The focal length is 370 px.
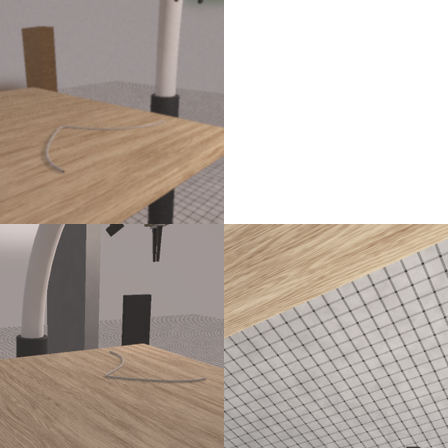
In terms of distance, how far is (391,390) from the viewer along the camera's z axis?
143.2cm

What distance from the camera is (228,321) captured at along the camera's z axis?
38.4 cm

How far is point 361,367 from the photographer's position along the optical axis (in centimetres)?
136.7

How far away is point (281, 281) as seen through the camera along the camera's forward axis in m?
0.354
